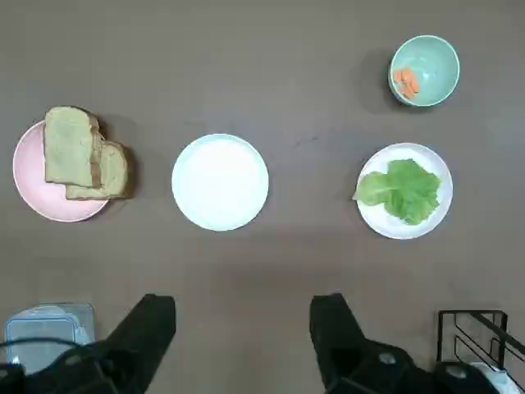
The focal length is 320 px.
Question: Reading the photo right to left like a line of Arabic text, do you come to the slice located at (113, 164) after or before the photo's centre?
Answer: After

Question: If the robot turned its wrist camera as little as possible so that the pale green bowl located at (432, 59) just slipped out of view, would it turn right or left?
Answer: Left

